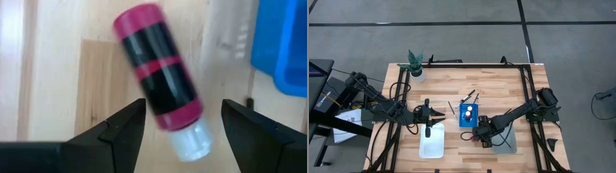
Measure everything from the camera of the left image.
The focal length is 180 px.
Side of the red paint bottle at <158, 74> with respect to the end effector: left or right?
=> Left.
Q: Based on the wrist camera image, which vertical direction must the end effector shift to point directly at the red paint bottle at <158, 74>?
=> Up.
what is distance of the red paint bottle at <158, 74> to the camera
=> About 10.5 cm.
